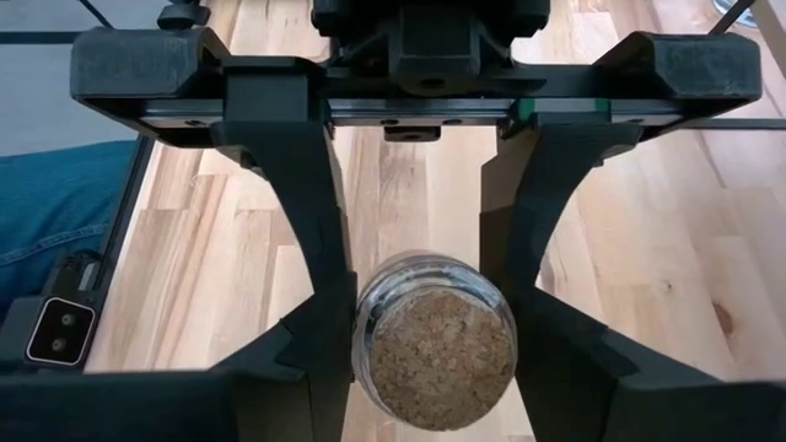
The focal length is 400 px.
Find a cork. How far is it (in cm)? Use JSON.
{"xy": [440, 360], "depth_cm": 8.3}
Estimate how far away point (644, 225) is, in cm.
34.5
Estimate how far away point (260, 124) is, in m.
0.098
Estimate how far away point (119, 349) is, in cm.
31.5
